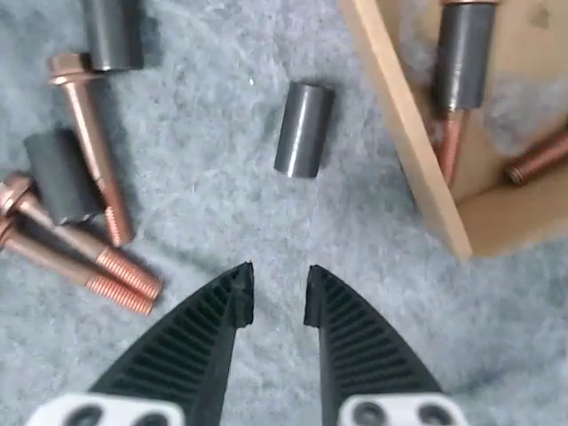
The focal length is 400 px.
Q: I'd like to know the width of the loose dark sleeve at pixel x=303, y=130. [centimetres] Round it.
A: 2
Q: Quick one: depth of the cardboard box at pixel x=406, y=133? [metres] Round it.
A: 0.13
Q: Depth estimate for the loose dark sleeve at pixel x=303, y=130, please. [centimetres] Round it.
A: 15
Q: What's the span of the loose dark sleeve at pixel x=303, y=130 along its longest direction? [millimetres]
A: 36
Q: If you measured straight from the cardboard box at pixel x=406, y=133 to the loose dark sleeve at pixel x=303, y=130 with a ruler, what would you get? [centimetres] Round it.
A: 4
